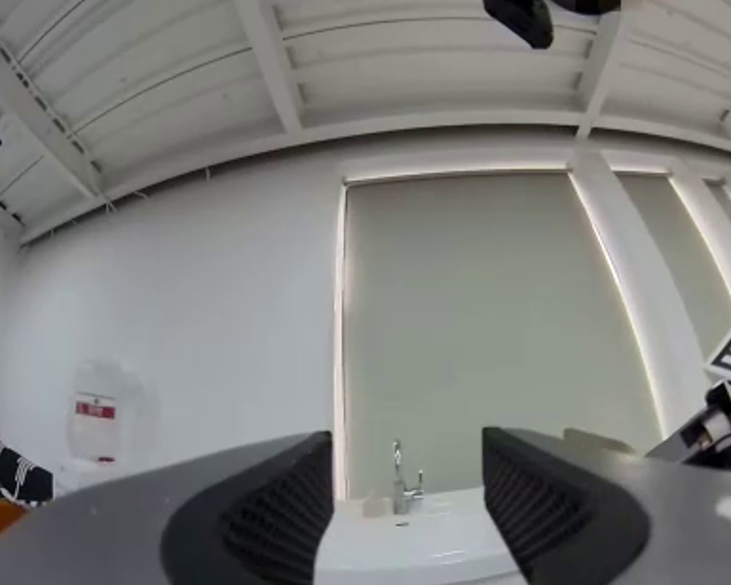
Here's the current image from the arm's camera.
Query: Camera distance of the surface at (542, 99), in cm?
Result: ~142.3 centimeters
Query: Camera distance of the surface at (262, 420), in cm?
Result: ~111.4 centimeters
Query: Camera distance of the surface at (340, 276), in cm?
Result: ~147.8 centimeters
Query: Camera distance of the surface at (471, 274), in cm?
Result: ~139.4 centimeters
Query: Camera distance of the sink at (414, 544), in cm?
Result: ~60.3 centimeters
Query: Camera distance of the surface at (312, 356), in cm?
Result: ~120.5 centimeters
